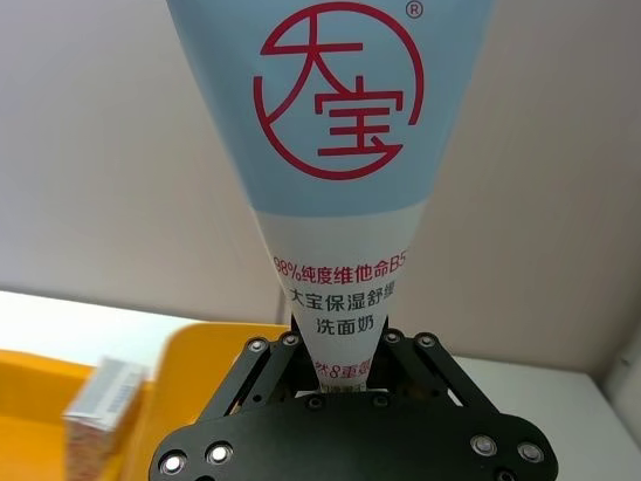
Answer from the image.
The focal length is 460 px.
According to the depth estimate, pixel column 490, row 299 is 57.9 centimeters from the camera.
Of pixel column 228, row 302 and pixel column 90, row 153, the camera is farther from pixel column 228, row 302.
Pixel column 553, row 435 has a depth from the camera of 50.9 centimeters.
